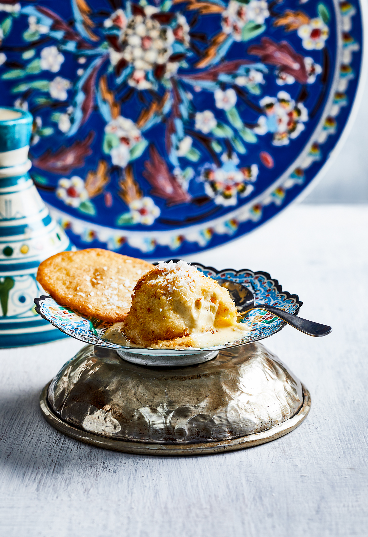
Measured from the camera, the fried ice cream ball is 61.4 cm away.
From the viewpoint of this photo, the leaf-shaped ceramic dish is 60.7 cm away.
Relative to the camera, the point at column 176, row 341 sits at a depth of 60.5 cm.
The depth of the thin golden wafer cookie is 68.6 cm.
